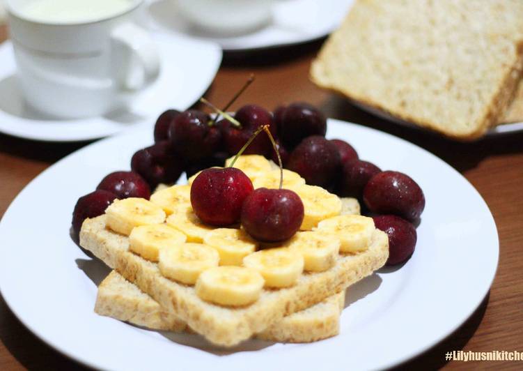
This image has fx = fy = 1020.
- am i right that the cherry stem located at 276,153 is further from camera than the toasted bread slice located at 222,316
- Yes
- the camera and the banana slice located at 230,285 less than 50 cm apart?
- Yes
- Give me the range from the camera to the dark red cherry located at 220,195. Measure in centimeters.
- 47 cm
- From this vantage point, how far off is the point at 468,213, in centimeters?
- 50 cm
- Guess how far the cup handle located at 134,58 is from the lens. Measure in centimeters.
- 61 cm
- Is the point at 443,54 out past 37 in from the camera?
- No
